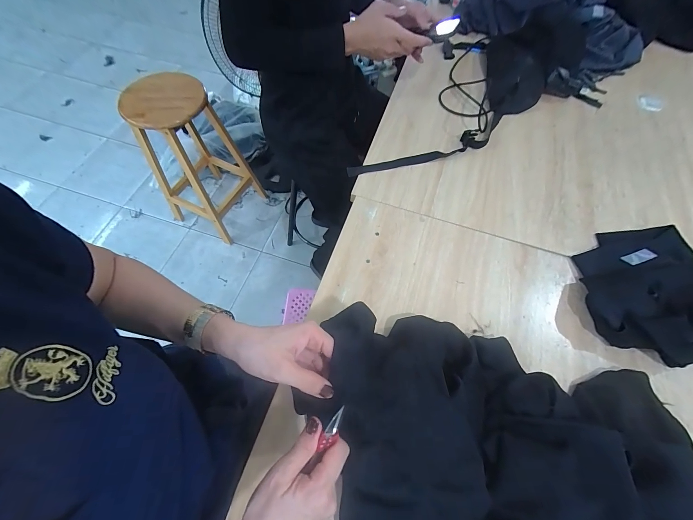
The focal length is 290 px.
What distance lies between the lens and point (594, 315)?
526mm

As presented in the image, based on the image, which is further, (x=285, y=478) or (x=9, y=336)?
(x=285, y=478)

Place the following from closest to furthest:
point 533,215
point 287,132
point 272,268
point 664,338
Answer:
1. point 664,338
2. point 533,215
3. point 287,132
4. point 272,268

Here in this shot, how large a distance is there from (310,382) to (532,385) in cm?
34.7

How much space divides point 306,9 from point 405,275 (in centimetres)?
73.8

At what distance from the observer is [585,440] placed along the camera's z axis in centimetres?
36.5

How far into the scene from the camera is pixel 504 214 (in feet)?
2.07

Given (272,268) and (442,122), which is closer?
(442,122)

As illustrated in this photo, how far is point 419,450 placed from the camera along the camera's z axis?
1.147 feet

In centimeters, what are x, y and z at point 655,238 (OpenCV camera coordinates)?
(62.9, -4.4, 59.6)

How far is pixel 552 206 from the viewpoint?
2.096ft

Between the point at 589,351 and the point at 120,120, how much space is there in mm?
2218

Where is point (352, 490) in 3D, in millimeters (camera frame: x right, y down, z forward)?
(8, 282, 357)

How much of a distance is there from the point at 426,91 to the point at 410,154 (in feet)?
0.77

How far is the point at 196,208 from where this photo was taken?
1.30m

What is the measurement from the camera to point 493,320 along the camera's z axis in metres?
0.53

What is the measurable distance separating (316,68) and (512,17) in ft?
2.01

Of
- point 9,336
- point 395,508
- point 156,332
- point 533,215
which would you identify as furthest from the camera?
point 533,215

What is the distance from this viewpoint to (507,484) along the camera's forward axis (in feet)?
1.20

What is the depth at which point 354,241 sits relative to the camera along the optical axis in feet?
1.93

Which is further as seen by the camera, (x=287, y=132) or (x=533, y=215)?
(x=287, y=132)

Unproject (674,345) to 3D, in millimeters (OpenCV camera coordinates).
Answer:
(512, 133, 456)

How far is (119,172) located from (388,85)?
1.44m
